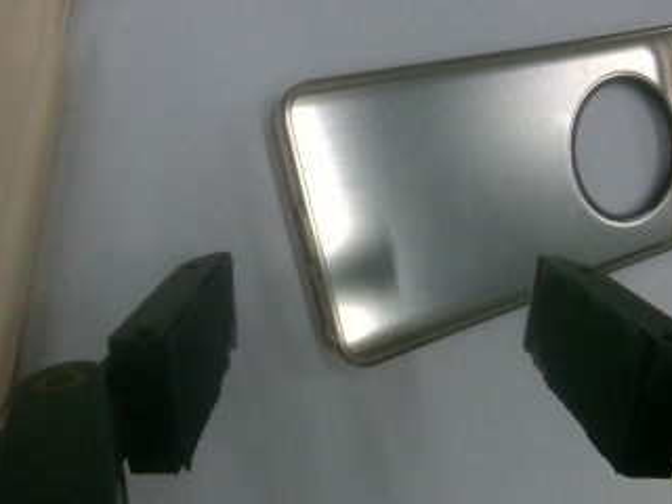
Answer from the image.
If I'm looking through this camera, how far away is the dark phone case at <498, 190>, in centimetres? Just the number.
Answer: 15.8
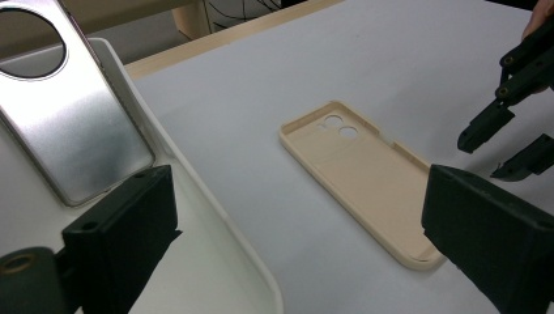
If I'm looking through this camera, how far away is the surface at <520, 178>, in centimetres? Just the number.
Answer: 19.4
